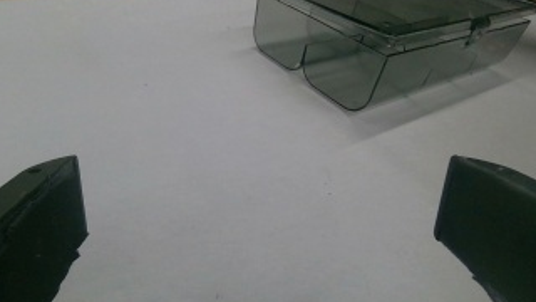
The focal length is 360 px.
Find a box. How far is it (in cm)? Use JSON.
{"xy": [387, 31], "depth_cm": 20.8}
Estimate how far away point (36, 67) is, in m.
0.247
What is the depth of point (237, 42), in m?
0.313
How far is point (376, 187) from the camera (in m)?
0.189
